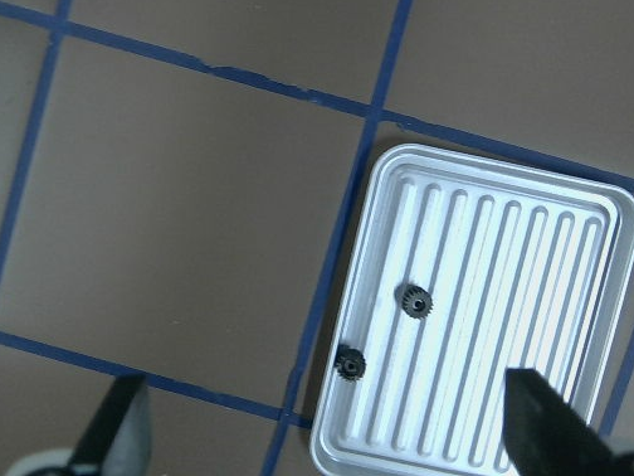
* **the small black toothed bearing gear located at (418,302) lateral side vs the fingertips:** right
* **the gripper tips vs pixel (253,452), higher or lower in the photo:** higher
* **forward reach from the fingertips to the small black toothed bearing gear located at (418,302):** 26 centimeters
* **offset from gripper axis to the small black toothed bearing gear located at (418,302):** 9 centimeters right / 6 centimeters down
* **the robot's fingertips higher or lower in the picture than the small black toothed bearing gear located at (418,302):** lower
